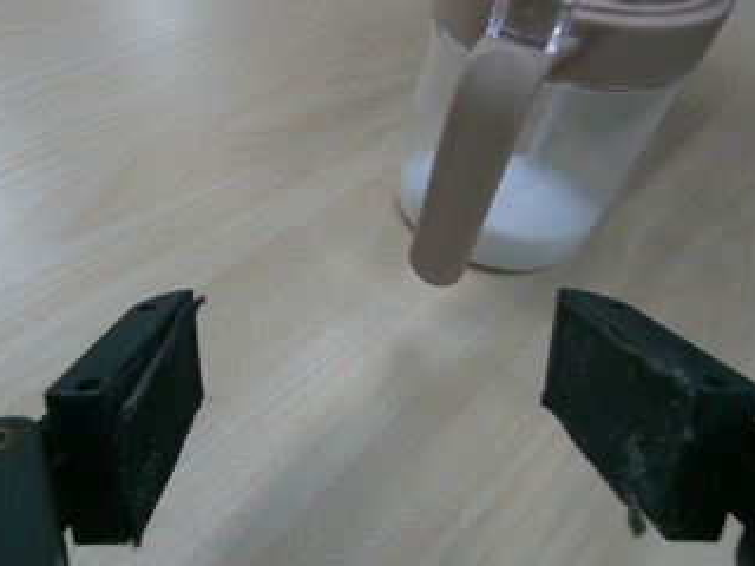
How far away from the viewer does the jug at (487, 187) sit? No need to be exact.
13 cm
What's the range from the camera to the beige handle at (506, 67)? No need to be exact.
11 cm
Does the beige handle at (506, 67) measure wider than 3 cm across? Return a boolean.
false
